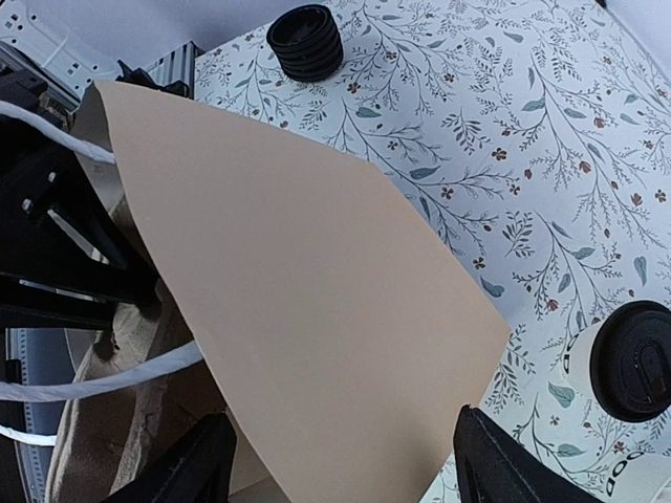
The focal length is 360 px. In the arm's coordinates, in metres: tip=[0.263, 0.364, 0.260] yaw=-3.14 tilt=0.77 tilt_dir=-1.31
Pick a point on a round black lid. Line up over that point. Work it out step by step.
Round black lid: at (630, 361)
Spot straight below the gripper: (405, 377)
Offset right in the picture ≈ 0.168 m
Offset up in the picture ≈ -0.001 m
Picture right, in the arm's axes = (cos(yaw), sin(yaw)) = (cos(-3.14), sin(-3.14)) = (-1.000, -0.002)
Picture up, in the arm's axes = (-sin(yaw), cos(yaw)) = (0.002, -1.000)
Move = offset right × picture right + offset up × picture up = 0.168 × (-1.000, -0.002) + (-0.001) × (0.002, -1.000) = (-0.168, 0.001) m
Target = tip + move = (0.263, 0.364) + (-0.168, 0.001) = (0.095, 0.365) m
Length of the move = √((-0.168)² + 0.001²) = 0.168 m
Lined up before moving (within 0.02 m)? 0.168 ≥ 0.02, so no
